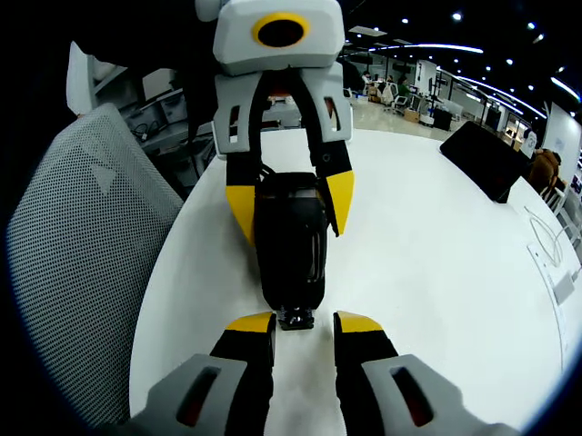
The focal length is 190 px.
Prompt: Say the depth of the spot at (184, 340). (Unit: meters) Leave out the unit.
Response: 0.119

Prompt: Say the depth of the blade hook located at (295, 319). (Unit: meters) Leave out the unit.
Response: 0.121

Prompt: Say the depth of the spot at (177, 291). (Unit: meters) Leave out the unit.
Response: 0.153

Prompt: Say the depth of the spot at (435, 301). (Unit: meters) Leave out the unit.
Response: 0.136

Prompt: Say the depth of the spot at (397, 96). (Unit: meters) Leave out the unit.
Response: 3.477

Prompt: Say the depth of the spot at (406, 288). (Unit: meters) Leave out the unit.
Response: 0.150

